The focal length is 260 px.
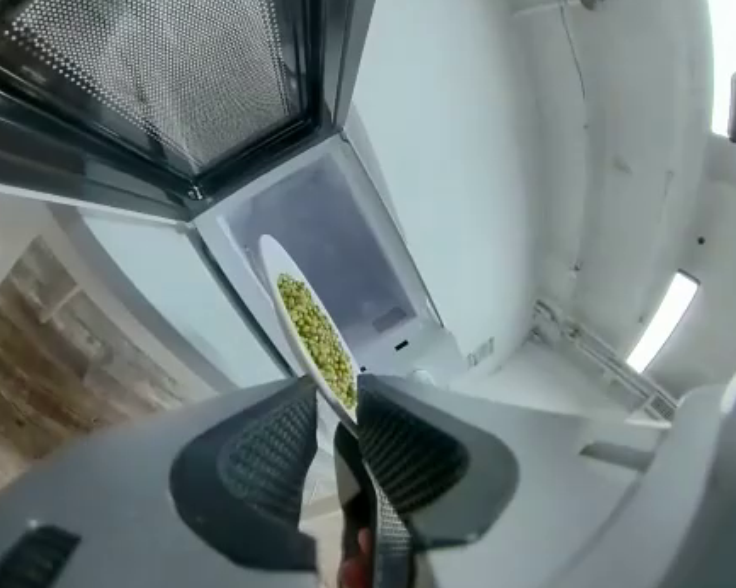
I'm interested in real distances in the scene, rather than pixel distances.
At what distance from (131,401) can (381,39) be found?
2.119 metres

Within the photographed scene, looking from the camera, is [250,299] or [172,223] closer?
[172,223]

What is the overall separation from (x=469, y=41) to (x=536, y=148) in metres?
1.114

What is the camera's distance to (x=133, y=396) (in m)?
0.710

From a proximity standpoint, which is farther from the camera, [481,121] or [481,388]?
[481,388]

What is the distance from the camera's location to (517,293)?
9.292 ft

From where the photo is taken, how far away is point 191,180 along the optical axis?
0.208 m

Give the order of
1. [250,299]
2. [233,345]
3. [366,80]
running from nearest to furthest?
1. [233,345]
2. [250,299]
3. [366,80]

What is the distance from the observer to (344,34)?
11.9 cm

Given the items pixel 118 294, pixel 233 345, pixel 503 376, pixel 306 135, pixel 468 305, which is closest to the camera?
pixel 118 294

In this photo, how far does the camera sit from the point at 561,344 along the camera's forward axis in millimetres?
3204

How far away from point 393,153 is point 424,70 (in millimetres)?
568

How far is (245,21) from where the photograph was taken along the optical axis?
0.079 meters

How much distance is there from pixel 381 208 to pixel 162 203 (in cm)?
26.8

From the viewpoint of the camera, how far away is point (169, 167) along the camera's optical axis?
0.539 ft

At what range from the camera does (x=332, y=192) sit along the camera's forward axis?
33.6 cm

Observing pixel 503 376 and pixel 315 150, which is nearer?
pixel 315 150

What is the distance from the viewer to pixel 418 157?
152.2 centimetres

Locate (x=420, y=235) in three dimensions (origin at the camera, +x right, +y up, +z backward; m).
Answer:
(0.394, 0.424, -1.858)

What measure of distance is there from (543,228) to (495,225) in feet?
2.684

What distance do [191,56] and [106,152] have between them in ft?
0.274

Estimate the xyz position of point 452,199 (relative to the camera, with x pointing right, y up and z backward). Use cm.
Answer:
(64.3, 67.9, -179.9)

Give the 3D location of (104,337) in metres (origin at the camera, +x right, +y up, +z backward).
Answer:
(-0.974, -0.207, -0.678)
